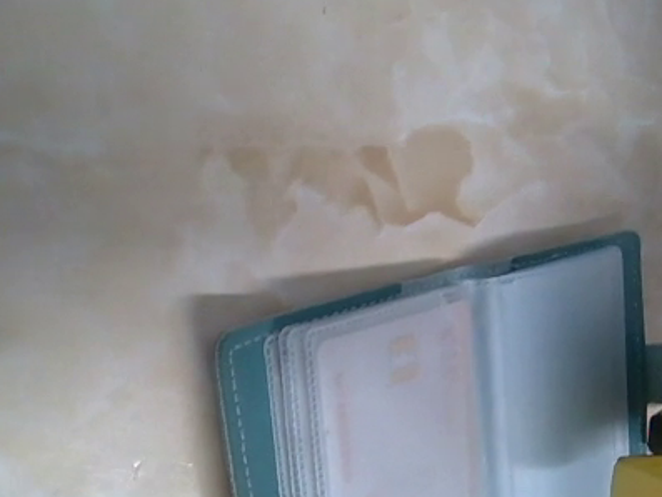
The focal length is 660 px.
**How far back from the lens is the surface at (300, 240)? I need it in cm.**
About 16.1 centimetres

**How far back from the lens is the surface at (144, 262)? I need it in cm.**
About 13.9 centimetres

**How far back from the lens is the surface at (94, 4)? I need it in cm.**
About 13.1 centimetres

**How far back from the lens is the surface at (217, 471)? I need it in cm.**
About 15.1 centimetres

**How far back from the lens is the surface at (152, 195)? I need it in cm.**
About 13.9 centimetres

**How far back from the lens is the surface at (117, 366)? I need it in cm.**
About 13.7 centimetres

